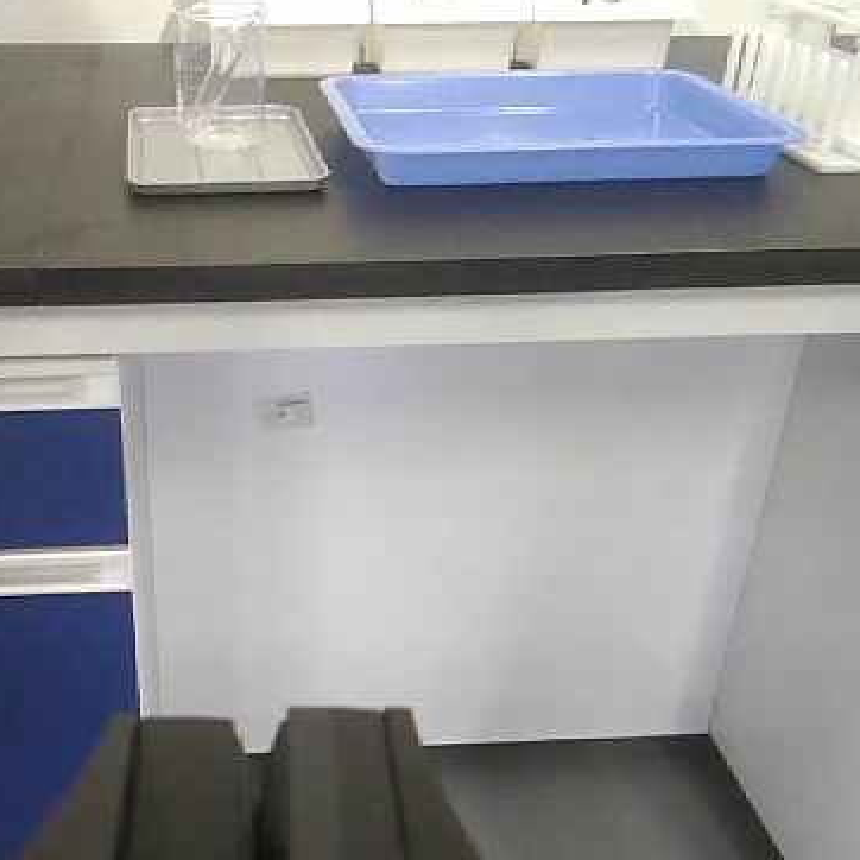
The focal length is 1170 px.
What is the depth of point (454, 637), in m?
1.28
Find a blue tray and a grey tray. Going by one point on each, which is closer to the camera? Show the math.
Blue tray: pixel (509, 127), depth ≈ 101.3 cm
Grey tray: pixel (165, 165), depth ≈ 86.2 cm
Compare the depths: 86.2 < 101.3
Closer to the camera: grey tray
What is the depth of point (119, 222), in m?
0.77
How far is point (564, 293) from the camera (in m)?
0.72
